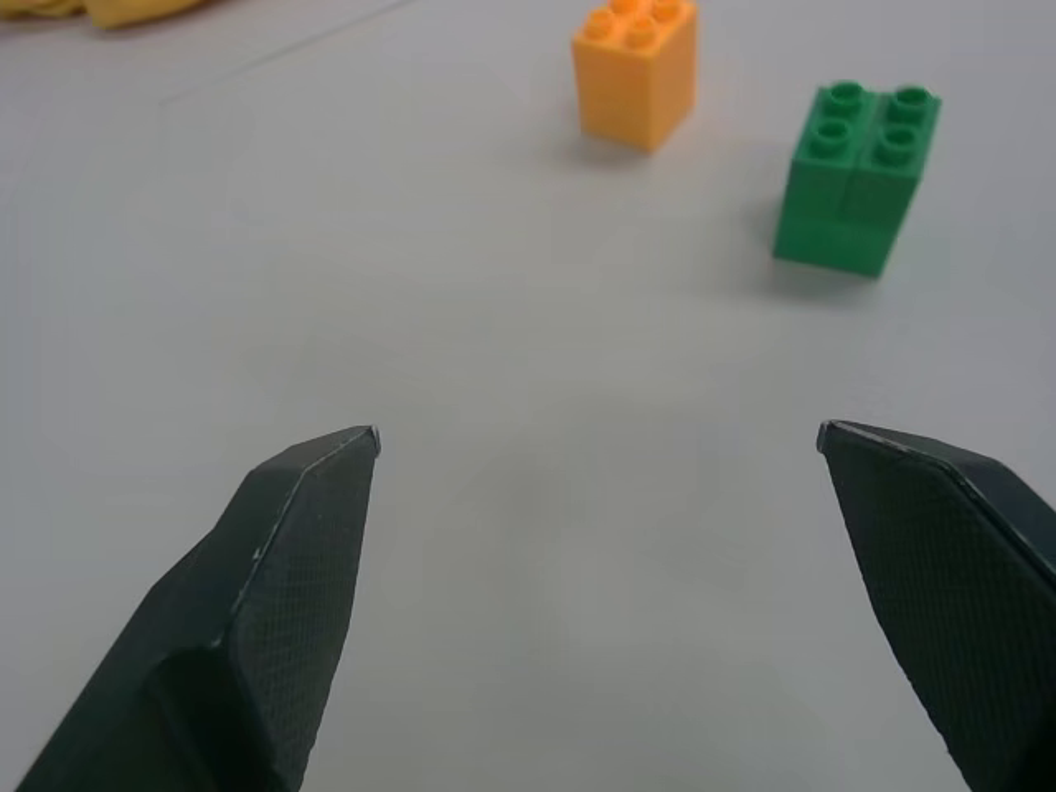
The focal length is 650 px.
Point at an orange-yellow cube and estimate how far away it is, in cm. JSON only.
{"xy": [636, 45], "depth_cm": 21.3}
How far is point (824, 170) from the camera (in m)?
0.17
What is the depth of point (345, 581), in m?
0.09
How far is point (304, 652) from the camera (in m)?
0.07
